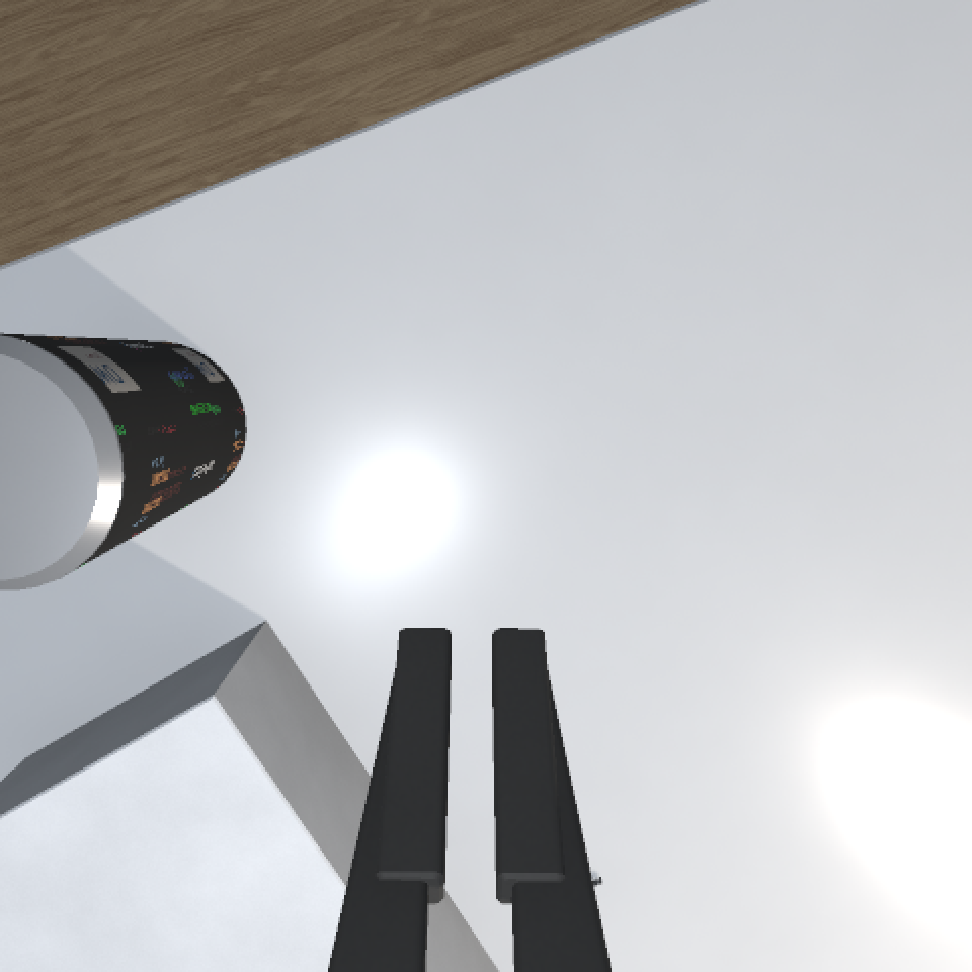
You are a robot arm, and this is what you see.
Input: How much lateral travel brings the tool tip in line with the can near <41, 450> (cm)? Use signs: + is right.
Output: -10.6
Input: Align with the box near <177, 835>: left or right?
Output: left
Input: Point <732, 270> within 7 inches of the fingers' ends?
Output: no
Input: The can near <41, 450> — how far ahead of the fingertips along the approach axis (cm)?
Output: 7.5
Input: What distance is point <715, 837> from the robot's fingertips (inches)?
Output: 11.5
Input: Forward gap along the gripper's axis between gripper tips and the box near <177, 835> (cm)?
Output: 4.4
